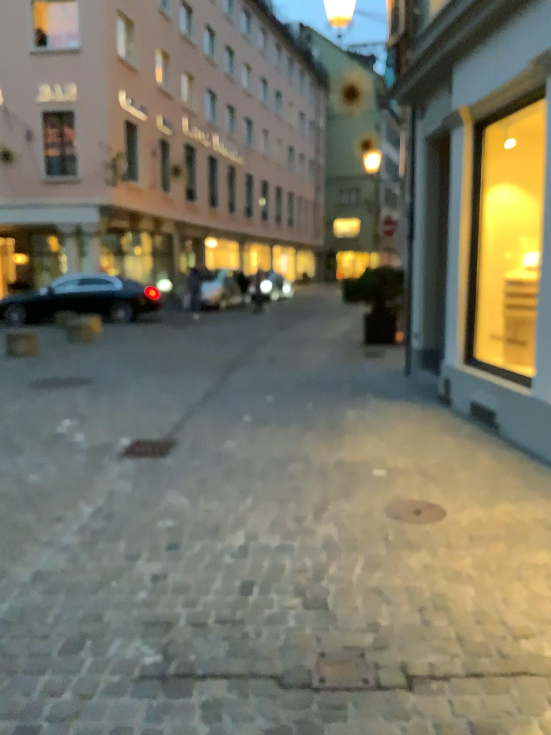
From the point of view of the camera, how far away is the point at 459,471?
4086mm

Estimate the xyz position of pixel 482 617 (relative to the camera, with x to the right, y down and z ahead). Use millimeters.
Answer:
(782, 969, 2344)

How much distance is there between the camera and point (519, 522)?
3.22 metres

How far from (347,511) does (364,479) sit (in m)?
0.57

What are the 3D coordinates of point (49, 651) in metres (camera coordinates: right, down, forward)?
(-0.80, 1.04, 2.22)

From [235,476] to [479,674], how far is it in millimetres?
2319

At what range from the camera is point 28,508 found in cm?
361

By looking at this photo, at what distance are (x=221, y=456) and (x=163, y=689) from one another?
8.61ft

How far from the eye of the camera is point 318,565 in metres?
2.80

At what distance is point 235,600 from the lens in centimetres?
253

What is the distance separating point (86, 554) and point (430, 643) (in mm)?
1668

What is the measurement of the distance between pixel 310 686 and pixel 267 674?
0.50 feet

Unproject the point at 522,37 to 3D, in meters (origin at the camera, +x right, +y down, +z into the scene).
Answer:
(1.78, -2.31, 4.48)

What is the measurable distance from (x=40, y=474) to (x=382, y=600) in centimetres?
265

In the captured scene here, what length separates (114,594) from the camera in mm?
2607

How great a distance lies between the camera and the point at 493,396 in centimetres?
498

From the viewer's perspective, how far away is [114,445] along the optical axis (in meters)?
4.91

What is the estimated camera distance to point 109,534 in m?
3.23
